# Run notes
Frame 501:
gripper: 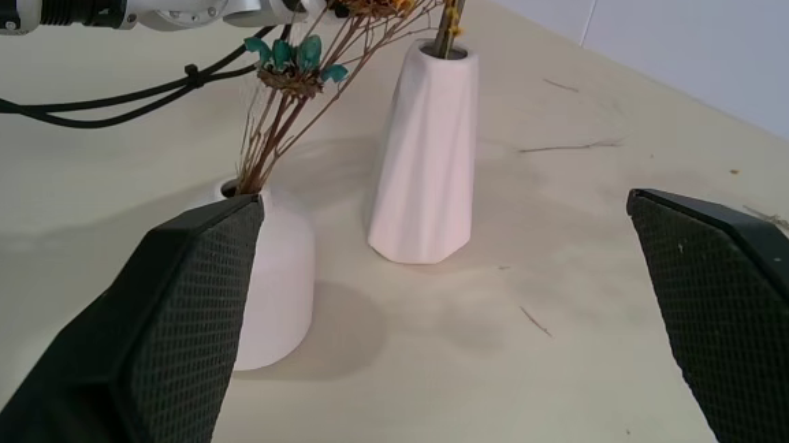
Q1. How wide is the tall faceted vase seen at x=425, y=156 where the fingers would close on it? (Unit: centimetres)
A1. 5.9 cm

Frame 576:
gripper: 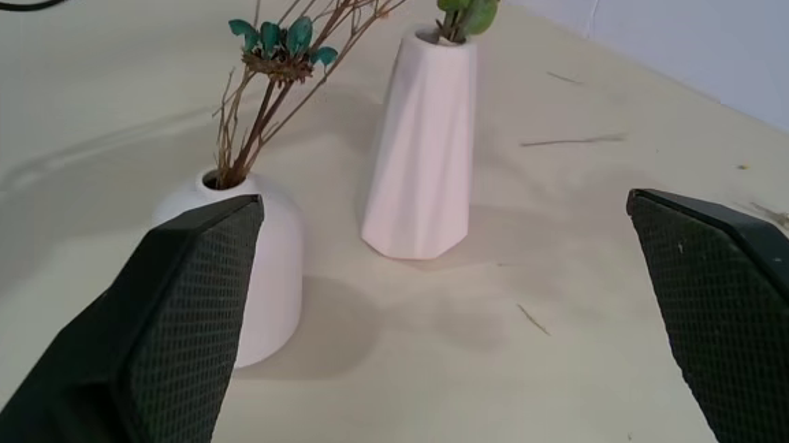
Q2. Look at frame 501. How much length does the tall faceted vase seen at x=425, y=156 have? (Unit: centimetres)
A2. 14.8 cm

